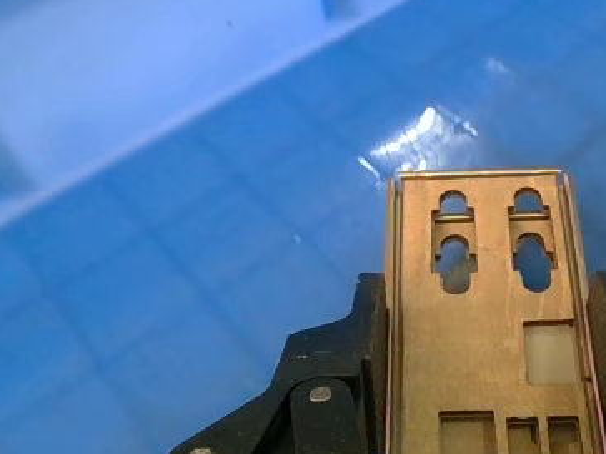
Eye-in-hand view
the surface at <145, 243> camera depth: 0.213 m
farther from lens, the surface at <591, 401> or the surface at <382, 135>: the surface at <382, 135>
straight-line distance the surface at <601, 301> to the surface at <382, 135>: 0.100 m
the surface at <295, 155> or the surface at <601, 301> farther away: the surface at <295, 155>
the surface at <263, 150> camera distance: 0.229 m
